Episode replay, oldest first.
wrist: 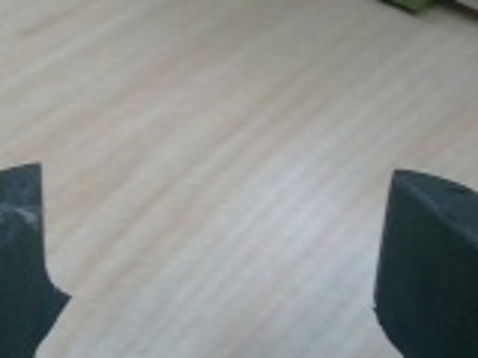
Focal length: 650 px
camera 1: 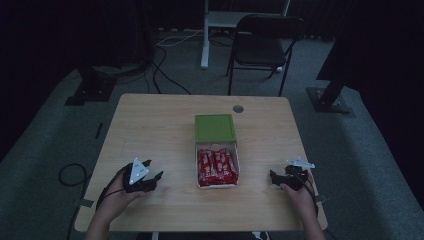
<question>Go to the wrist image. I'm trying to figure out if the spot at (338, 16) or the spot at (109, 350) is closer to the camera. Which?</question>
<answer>The spot at (109, 350)</answer>
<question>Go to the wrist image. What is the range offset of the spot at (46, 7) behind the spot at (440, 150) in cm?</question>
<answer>7.0 cm</answer>
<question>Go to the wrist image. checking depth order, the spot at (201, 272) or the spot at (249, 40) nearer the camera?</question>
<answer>The spot at (201, 272)</answer>
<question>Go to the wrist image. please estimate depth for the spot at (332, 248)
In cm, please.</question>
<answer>17.5 cm</answer>
